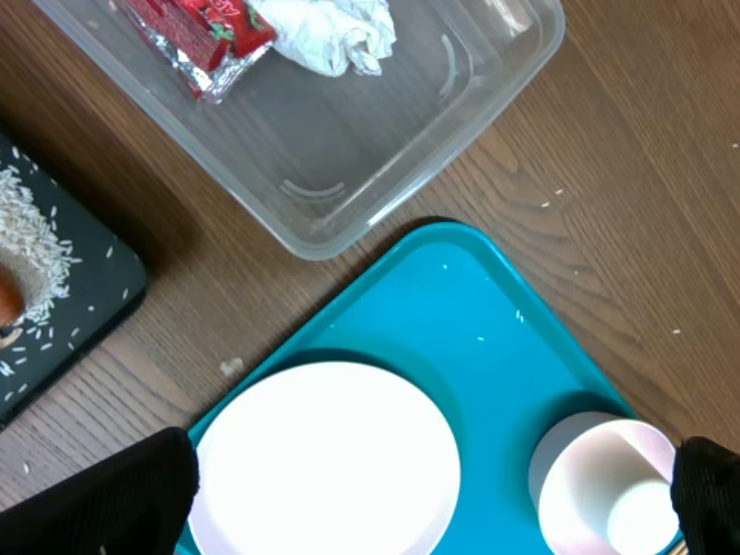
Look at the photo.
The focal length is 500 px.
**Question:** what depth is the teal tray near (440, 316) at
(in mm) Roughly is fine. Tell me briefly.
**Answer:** It's roughly 368 mm from the lens.

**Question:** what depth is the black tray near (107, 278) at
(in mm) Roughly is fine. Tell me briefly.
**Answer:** It's roughly 309 mm from the lens.

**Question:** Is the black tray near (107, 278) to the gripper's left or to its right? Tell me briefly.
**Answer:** I'm going with left.

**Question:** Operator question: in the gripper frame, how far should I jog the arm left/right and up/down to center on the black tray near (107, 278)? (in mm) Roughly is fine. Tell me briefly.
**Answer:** You'd move 205 mm to the left and 63 mm down.

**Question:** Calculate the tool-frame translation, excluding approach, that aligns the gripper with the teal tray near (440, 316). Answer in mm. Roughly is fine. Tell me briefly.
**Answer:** You'd move 3 mm to the right and 114 mm down.

